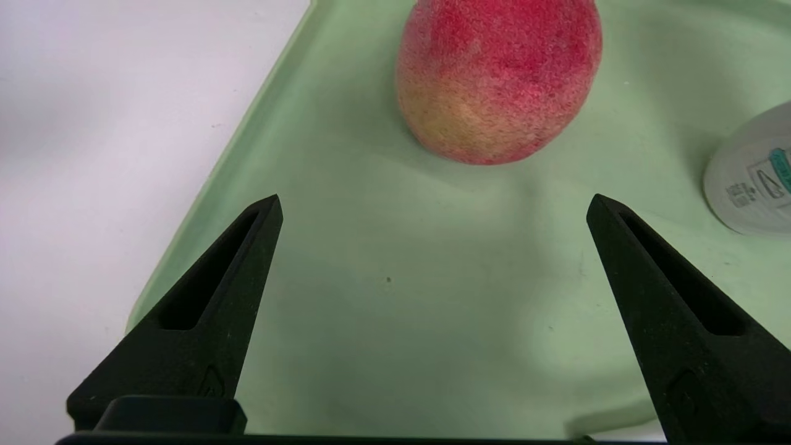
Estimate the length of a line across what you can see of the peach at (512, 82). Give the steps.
Real size ≈ 6.5 cm
Opposite edges: (397, 82), (592, 82)
Size in the image = 592 - 397 = 195 px
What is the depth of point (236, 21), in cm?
20.8
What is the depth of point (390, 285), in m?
0.17
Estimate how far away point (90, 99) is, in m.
0.20
